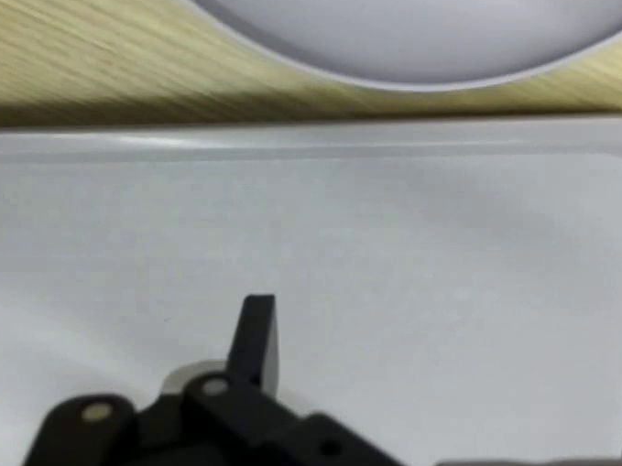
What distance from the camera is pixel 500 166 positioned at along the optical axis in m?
0.275

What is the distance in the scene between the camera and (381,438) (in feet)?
1.161

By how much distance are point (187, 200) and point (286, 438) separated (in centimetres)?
21.5

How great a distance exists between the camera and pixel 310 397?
1.135 ft

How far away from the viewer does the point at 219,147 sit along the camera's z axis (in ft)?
0.896

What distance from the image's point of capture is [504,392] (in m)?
0.331

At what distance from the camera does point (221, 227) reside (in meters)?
0.304

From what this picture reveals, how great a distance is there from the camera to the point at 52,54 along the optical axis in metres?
0.276

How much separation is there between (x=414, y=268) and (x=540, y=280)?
5.7 centimetres

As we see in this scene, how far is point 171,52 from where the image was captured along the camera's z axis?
0.887 ft

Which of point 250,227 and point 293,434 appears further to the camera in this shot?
point 250,227

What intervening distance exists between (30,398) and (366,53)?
0.260 m

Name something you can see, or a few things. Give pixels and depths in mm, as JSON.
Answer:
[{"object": "grey tray", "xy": [288, 259], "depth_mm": 308}]

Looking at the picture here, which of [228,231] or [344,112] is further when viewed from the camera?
[228,231]

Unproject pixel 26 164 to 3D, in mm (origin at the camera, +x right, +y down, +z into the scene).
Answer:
(-124, -30, 298)

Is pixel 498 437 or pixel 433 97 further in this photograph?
pixel 498 437

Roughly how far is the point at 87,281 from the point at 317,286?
111 mm

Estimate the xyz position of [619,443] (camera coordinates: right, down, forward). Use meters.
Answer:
(0.160, 0.109, 0.341)
